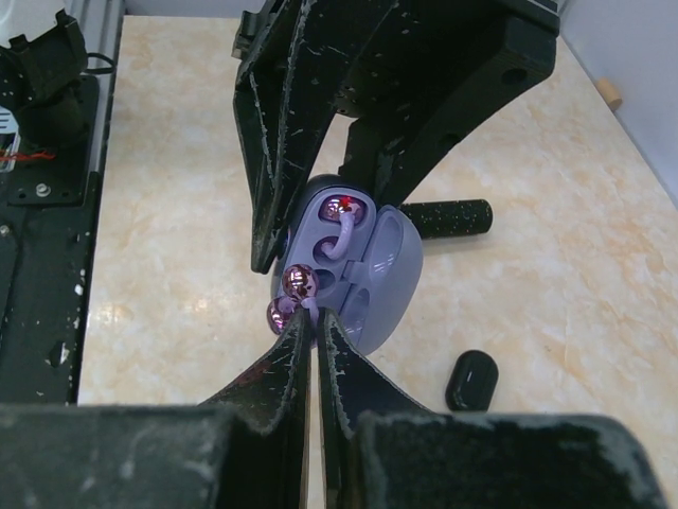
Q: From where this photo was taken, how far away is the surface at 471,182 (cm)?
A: 57.1 centimeters
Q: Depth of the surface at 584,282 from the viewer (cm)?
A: 51.5 centimeters
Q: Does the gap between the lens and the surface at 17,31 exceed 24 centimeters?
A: yep
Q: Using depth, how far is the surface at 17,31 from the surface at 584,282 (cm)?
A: 59.5 centimeters
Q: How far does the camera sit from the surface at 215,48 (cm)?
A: 63.4 centimeters
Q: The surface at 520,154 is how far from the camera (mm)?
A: 611 millimeters
